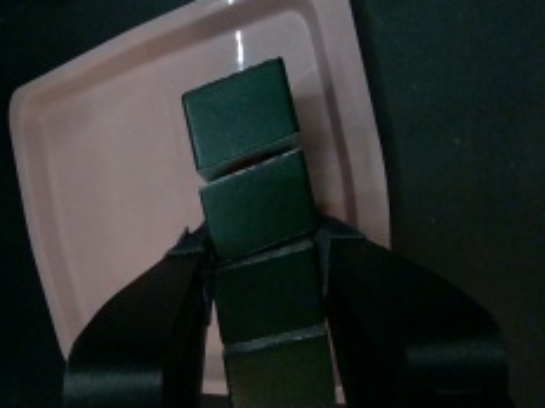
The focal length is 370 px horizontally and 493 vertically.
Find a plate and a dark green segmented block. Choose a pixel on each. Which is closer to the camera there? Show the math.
Plate: at (109, 182), depth: about 19.9 cm
Dark green segmented block: at (244, 116), depth: about 12.0 cm
Comparison: 12.0 < 19.9
Closer: dark green segmented block
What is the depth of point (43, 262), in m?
0.221
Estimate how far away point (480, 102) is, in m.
0.141
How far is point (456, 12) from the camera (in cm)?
13.9
